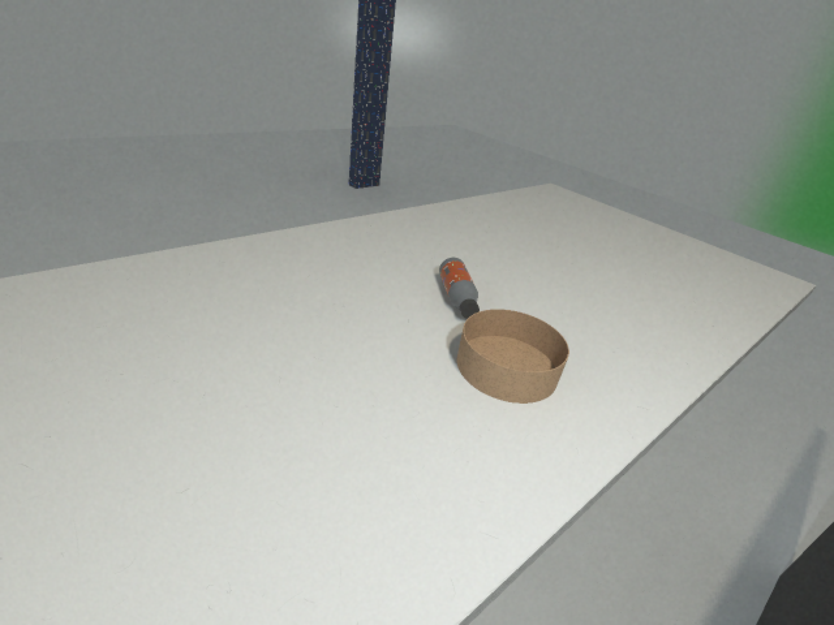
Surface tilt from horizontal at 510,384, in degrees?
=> About 89 deg.
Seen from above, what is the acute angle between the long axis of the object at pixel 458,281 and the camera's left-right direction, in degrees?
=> About 82 deg.
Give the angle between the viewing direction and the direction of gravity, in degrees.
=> About 58 deg.
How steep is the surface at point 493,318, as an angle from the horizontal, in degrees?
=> About 90 deg.
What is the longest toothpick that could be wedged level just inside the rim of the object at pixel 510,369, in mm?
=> About 145 mm.
